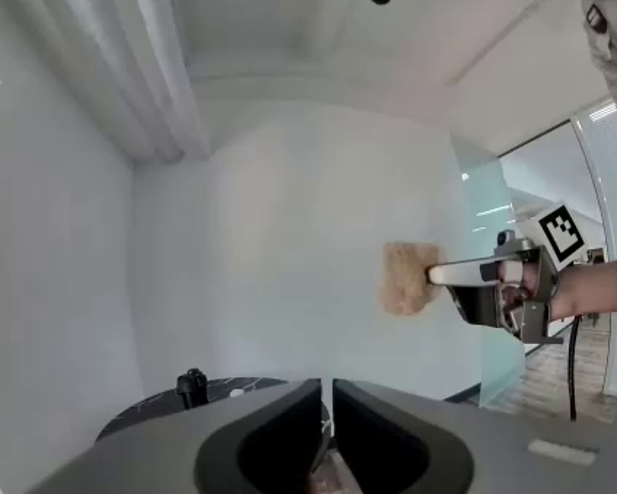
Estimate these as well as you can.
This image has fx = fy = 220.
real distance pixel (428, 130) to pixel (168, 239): 79.6 in.
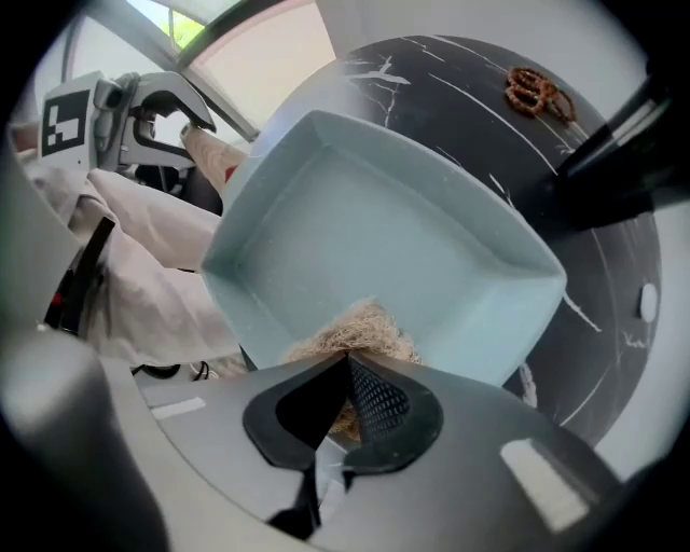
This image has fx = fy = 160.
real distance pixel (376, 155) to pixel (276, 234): 3.8 in.
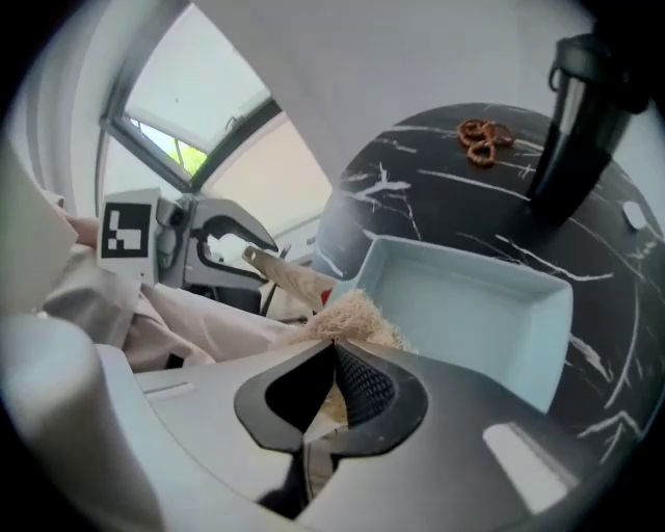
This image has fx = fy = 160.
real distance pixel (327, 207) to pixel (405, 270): 7.3 in.
